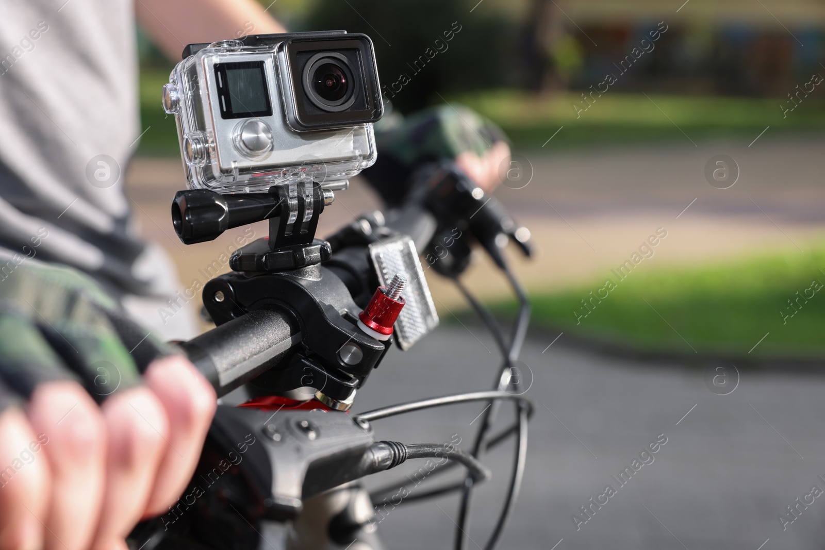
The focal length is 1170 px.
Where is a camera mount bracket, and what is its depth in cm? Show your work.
Location: (252, 209)
Edges: (171, 215), (328, 243)
Apparent size = sqrt((328 - 171)^2 + (243 - 215)^2) = 159 px
Physical size ≈ 5.2 cm
Distance = focal length * physical size / apparent size = 1170 * 5.2 / 159 = 38.3 cm
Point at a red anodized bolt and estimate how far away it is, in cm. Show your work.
Location: (383, 309)
Edges: (369, 335), (402, 275)
Apparent size = sqrt((402 - 369)^2 + (335 - 275)^2) = 68 px
Physical size ≈ 2.3 cm
Distance = focal length * physical size / apparent size = 1170 * 2.3 / 68 = 39.6 cm
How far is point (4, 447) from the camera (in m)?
0.282
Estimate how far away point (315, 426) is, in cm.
35.1
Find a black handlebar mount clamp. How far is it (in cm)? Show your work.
Location: (285, 286)
Edges: (211, 190), (353, 397)
Apparent size = sqrt((353 - 211)^2 + (397 - 190)^2) = 251 px
Physical size ≈ 8.3 cm
Distance = focal length * physical size / apparent size = 1170 * 8.3 / 251 = 38.7 cm
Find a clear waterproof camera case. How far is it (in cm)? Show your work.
Location: (276, 111)
Edges: (177, 122), (379, 97)
Apparent size = sqrt((379 - 177)^2 + (122 - 97)^2) = 204 px
Physical size ≈ 6.5 cm
Distance = focal length * physical size / apparent size = 1170 * 6.5 / 204 = 37.3 cm
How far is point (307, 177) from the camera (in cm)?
38.6
